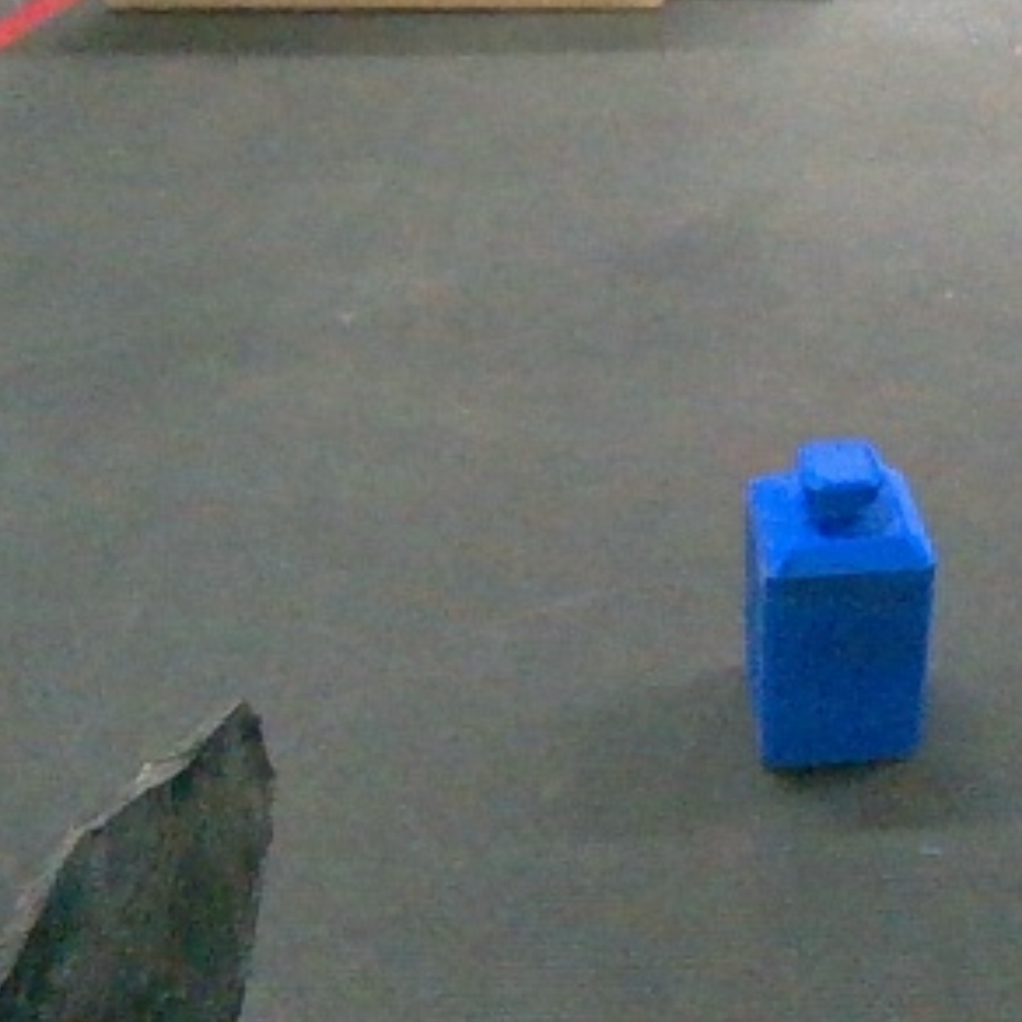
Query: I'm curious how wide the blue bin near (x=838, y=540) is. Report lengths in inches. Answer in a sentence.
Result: The true width of the blue bin near (x=838, y=540) is 1.9 inches.
